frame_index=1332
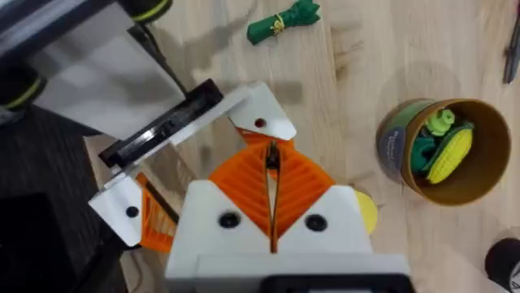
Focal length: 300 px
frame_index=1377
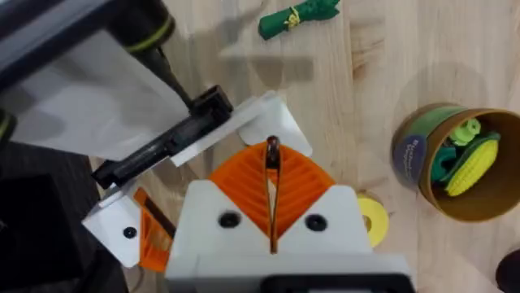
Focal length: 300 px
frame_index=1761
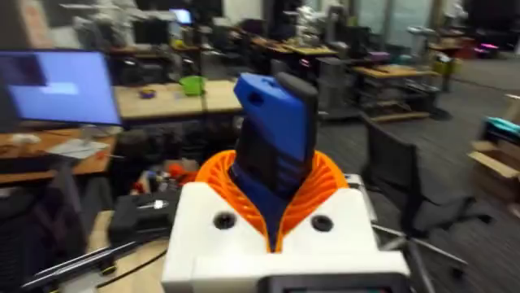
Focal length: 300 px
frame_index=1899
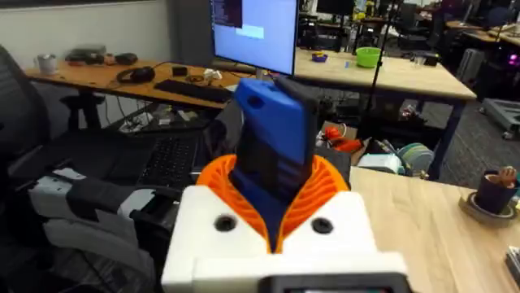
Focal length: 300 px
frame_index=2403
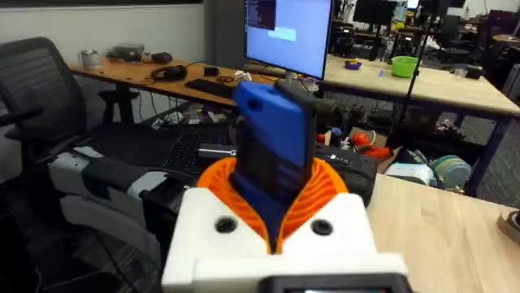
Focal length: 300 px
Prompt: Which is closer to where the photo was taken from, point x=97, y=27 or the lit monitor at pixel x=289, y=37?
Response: the lit monitor at pixel x=289, y=37

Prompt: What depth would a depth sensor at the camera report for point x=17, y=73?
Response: approx. 147 cm

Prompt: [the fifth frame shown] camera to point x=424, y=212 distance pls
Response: approx. 71 cm

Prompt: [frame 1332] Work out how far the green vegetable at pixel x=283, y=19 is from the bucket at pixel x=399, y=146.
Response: approx. 22 cm

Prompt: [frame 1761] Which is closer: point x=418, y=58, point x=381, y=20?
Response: point x=418, y=58

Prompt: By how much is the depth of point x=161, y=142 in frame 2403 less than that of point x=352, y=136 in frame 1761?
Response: 309 cm

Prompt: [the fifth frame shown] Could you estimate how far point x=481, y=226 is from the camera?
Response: approx. 68 cm

